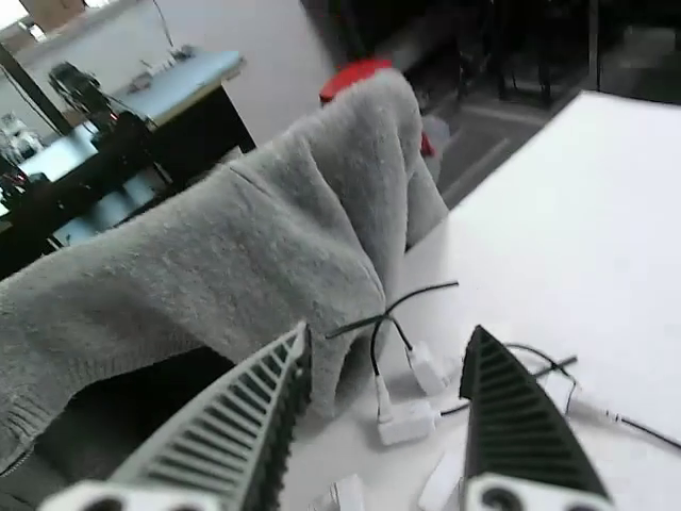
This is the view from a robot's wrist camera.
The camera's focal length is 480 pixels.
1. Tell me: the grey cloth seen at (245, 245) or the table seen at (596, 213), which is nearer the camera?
the grey cloth
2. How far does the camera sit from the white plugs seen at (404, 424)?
roughly 16.6 inches
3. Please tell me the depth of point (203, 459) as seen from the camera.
roughly 3.5 inches
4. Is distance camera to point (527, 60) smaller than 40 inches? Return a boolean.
false
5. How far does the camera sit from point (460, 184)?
roughly 66.1 inches
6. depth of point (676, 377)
roughly 15.1 inches
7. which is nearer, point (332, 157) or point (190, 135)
point (332, 157)
